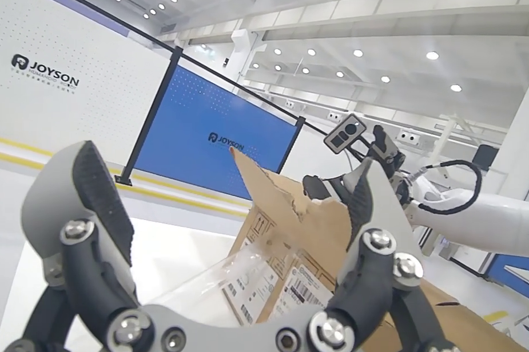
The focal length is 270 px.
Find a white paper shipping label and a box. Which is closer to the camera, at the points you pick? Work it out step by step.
White paper shipping label: pixel (249, 292), depth ~ 41.1 cm
Box: pixel (302, 238), depth ~ 33.9 cm
Compare the depths: 33.9 < 41.1
Closer to the camera: box
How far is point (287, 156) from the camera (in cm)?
294.6
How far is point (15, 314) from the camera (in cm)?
27.3
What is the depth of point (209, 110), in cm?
240.8
